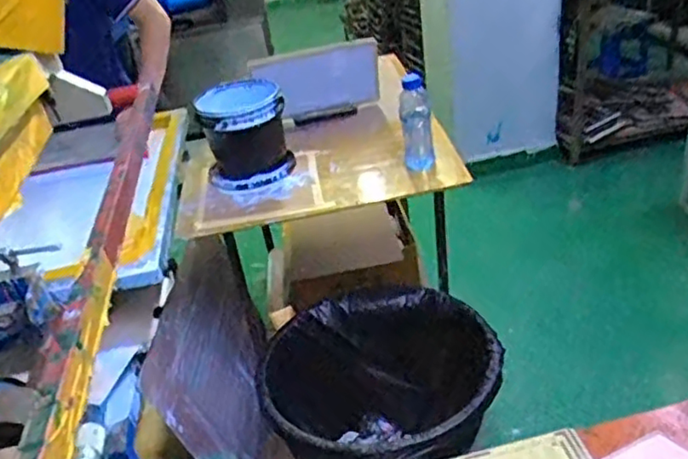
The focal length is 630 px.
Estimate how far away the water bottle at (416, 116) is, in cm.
143.7
